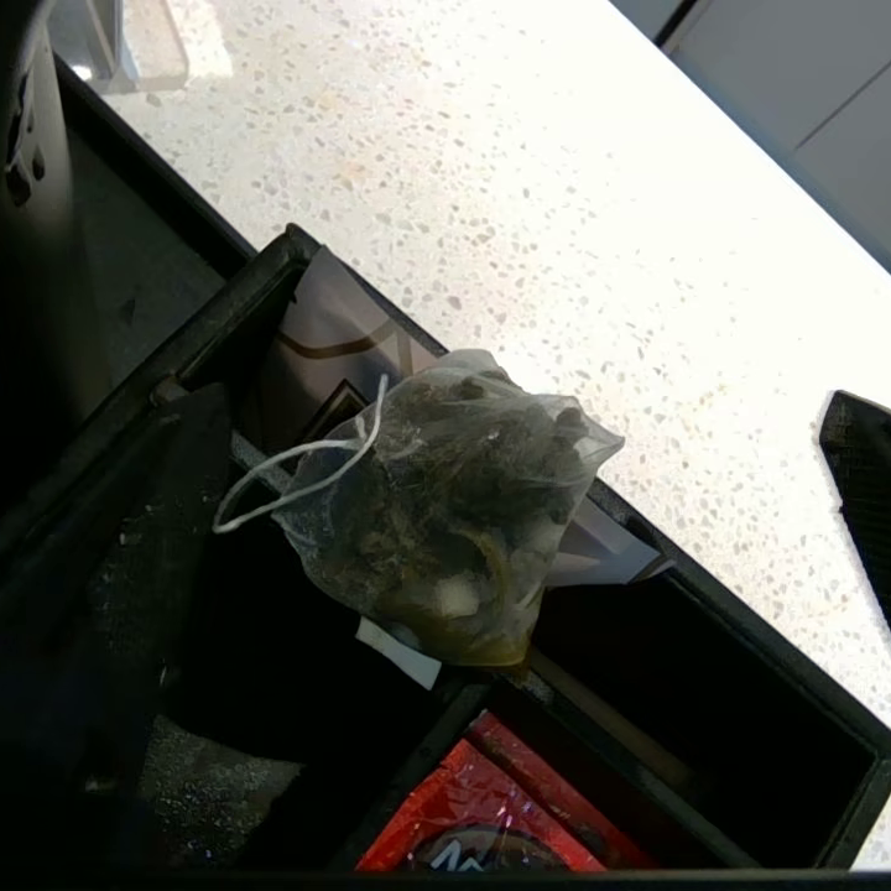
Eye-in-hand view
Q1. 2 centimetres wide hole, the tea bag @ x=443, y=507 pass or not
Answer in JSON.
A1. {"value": false}

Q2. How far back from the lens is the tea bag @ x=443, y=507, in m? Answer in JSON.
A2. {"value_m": 0.13}

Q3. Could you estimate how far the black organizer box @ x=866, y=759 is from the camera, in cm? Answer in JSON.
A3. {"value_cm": 17}

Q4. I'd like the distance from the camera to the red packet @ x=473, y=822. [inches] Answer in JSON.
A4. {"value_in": 7}

